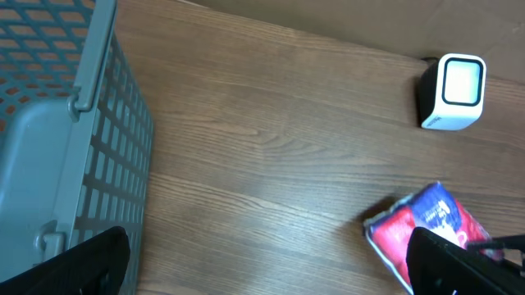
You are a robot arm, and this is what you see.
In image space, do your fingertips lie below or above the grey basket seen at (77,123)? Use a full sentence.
The fingertips appear below the grey basket seen at (77,123) in the photo.
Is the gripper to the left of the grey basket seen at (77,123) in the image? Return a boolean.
false
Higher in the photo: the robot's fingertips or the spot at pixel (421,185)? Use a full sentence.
In the photo, the spot at pixel (421,185) appears higher than the robot's fingertips.
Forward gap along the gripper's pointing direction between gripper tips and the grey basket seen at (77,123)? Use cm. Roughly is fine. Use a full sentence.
Moving straight along its axis, the tool tip reaches the level of the grey basket seen at (77,123) after 13 centimeters.
